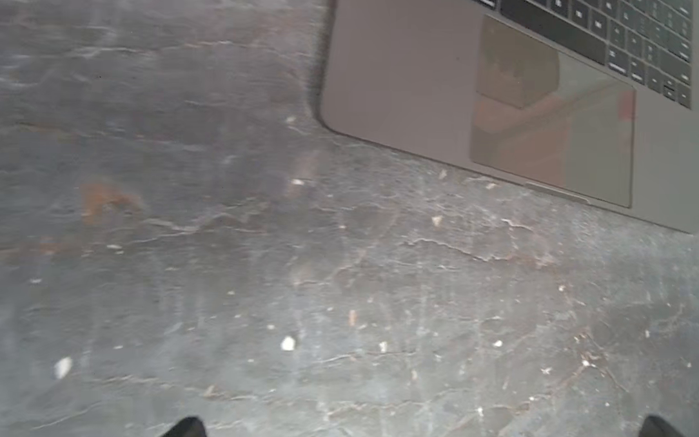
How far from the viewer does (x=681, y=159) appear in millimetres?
292

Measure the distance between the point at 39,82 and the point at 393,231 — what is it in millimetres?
153

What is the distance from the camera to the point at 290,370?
0.201m

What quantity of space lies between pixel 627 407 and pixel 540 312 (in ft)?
0.311

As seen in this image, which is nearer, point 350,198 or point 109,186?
point 109,186

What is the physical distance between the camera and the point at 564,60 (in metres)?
0.259

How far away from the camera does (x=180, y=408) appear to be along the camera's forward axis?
0.613ft

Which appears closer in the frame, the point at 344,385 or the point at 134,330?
the point at 134,330

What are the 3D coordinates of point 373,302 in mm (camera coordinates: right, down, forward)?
(14, 38, 215)

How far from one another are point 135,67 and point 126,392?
0.392 feet

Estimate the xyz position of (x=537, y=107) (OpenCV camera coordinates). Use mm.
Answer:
(116, -64, 248)

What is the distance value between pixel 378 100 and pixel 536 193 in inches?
4.50

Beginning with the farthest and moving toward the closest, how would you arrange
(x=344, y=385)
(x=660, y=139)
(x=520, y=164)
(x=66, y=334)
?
(x=660, y=139) → (x=520, y=164) → (x=344, y=385) → (x=66, y=334)

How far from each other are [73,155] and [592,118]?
11.03 inches

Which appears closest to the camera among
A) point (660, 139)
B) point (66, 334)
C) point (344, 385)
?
point (66, 334)

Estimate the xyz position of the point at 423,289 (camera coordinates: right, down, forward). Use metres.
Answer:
(0.040, 0.034, 0.224)

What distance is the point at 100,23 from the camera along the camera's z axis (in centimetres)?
18.7

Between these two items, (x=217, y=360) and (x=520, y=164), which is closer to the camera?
(x=217, y=360)

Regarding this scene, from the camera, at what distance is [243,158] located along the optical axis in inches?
7.89

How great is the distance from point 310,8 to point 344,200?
9.0cm

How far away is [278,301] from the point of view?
201mm

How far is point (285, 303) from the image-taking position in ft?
0.662

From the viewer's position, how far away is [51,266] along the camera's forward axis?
17.7cm
